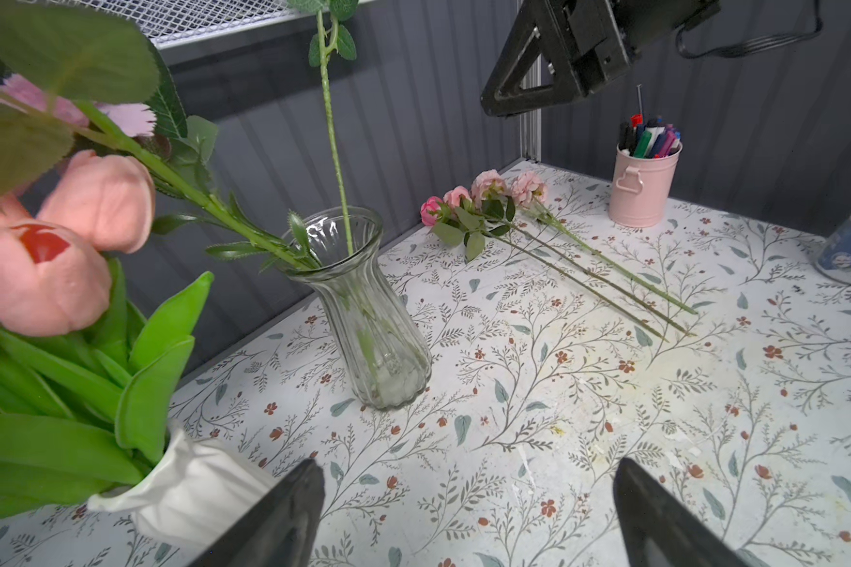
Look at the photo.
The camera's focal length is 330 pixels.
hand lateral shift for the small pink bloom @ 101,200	left 15.7 cm
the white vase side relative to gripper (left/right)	left
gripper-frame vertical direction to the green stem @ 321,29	up
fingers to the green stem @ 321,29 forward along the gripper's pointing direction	27.1 cm
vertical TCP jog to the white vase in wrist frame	down 11.9 cm
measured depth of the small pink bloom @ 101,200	14.0 cm
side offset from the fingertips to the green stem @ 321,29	left 11.9 cm
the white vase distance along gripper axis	7.6 cm
